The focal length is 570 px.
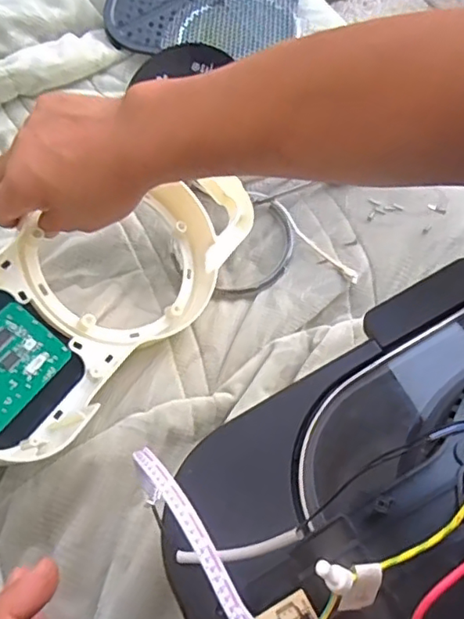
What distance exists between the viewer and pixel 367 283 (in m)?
0.54

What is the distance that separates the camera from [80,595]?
391mm

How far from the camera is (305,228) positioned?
579 millimetres

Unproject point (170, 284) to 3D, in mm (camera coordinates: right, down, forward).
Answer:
(-61, -24, 570)

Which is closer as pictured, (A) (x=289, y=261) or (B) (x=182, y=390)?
(B) (x=182, y=390)

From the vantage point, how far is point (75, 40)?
2.163 feet

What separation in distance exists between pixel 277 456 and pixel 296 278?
0.27 meters

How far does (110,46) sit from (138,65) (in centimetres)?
3.7

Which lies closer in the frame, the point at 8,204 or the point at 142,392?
the point at 8,204

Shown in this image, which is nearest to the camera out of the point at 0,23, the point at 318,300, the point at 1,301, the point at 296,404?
the point at 296,404

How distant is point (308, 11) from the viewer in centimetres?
66.2

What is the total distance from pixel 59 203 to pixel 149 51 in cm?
33.5

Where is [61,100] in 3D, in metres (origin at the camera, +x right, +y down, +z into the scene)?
(-0.118, -0.145, 0.405)

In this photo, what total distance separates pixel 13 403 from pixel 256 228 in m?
0.30

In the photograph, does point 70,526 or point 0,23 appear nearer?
point 70,526

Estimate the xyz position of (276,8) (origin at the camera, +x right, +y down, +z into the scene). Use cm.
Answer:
(5.1, -33.7, 64.7)

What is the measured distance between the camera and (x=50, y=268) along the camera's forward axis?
1.825 ft

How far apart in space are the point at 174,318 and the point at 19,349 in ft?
0.44

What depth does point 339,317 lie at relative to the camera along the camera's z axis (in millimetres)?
536

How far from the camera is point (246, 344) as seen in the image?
0.51 m

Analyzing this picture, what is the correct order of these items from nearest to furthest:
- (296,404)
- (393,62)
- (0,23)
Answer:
(393,62) < (296,404) < (0,23)

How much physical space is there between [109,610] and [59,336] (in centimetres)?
20.9

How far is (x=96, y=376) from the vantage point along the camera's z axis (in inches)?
18.27
